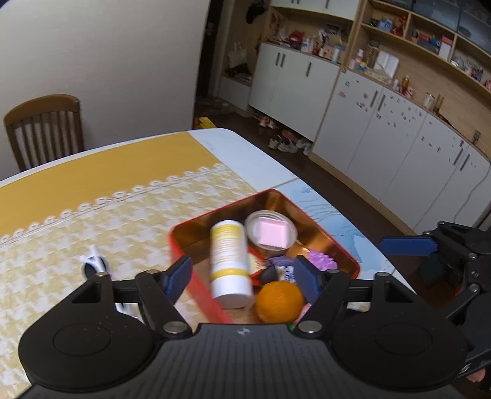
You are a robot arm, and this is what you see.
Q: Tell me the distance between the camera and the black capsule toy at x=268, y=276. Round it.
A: 10 in
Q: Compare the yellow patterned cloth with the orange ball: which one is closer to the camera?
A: the orange ball
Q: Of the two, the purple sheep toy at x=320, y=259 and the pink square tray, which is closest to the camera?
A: the purple sheep toy
